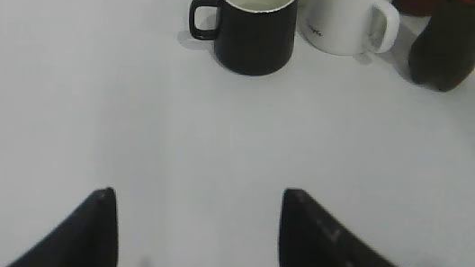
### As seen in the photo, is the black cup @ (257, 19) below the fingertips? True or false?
False.

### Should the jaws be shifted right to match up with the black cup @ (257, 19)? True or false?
True

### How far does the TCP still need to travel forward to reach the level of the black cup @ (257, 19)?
The forward distance from the fingertips along the tool axis to the black cup @ (257, 19) is 34.1 cm.

